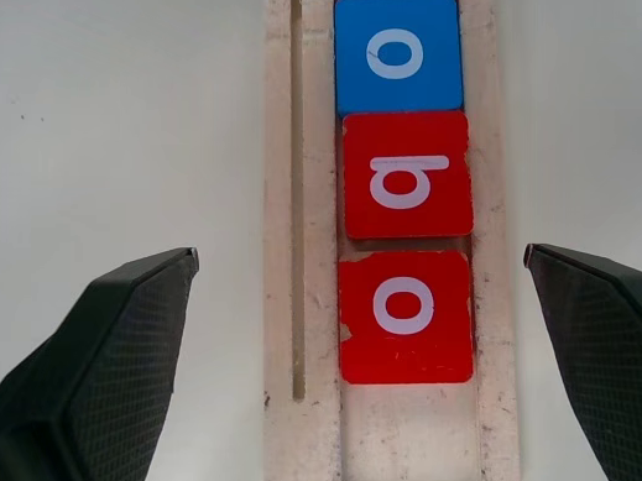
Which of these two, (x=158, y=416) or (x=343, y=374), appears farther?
(x=343, y=374)

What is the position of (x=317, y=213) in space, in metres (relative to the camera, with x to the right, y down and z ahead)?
(-0.001, -0.007, 0.123)

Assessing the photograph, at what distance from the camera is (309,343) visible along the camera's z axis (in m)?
0.120

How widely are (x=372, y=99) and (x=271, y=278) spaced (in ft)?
0.170

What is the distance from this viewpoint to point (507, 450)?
0.379ft

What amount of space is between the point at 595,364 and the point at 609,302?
0.011m

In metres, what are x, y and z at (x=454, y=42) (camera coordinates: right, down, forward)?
(0.034, -0.051, 0.121)

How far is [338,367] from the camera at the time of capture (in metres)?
0.119

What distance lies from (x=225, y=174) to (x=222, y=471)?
0.250 ft

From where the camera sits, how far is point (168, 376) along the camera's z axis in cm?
8.9

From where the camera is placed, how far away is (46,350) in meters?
0.065

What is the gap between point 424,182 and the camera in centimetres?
11.7

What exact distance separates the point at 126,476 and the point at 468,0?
12.9cm

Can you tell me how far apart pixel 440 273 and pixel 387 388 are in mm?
31

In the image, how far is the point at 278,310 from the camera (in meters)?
0.123

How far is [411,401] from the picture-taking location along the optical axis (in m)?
0.118

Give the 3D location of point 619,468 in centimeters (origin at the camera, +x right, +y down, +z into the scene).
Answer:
(4.4, 3.4, 7.1)

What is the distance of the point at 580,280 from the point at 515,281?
42 millimetres

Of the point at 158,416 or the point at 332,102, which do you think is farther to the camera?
the point at 332,102

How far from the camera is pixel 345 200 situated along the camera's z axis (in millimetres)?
119

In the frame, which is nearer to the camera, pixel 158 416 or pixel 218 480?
pixel 158 416
